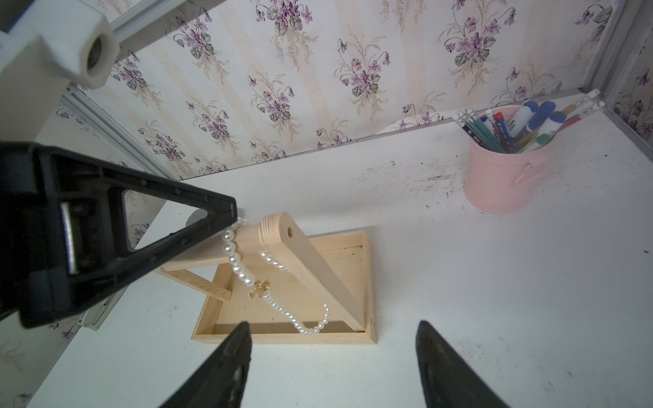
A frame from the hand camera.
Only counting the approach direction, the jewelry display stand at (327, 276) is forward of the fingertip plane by 0.09 m.
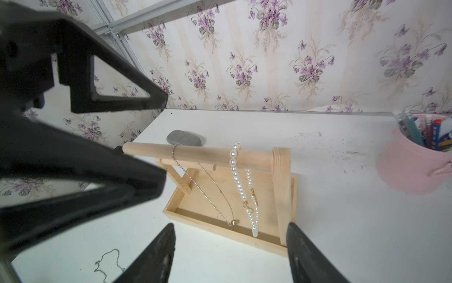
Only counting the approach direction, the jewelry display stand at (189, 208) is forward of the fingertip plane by 0.24 m.
